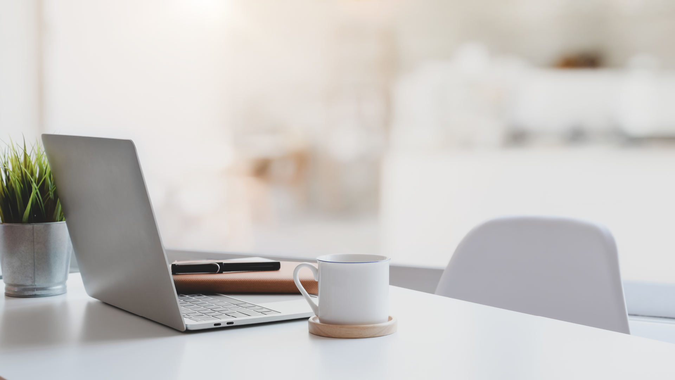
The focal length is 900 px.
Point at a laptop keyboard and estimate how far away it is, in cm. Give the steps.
Location: (217, 308)
Edges: (178, 303), (278, 311)
Size in pixels = sqrt((278 - 178)^2 + (311 - 303)^2) = 100 px
Physical size: about 13.1 cm
Depth = focal length * physical size / size in pixels = 900 * 13.1 / 100 = 117.9 cm
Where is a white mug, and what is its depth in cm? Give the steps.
Location: (349, 289)
Edges: (293, 279), (388, 294)
Size in pixels = sqrt((388 - 293)^2 + (294 - 279)^2) = 96 px
Physical size: about 11.5 cm
Depth = focal length * physical size / size in pixels = 900 * 11.5 / 96 = 107.8 cm
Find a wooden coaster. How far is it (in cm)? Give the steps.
Location: (352, 329)
Edges: (309, 329), (396, 328)
Size in pixels = sqrt((396 - 309)^2 + (329 - 328)^2) = 87 px
Physical size: about 10.2 cm
Depth = focal length * physical size / size in pixels = 900 * 10.2 / 87 = 105.5 cm
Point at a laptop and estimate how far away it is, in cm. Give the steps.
Location: (135, 241)
Edges: (42, 138), (224, 327)
Size in pixels = sqrt((224 - 42)^2 + (327 - 138)^2) = 262 px
Physical size: about 33.2 cm
Depth = focal length * physical size / size in pixels = 900 * 33.2 / 262 = 114.0 cm
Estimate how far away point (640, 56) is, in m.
1.813
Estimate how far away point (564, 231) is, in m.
1.503
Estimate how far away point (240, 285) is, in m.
1.296
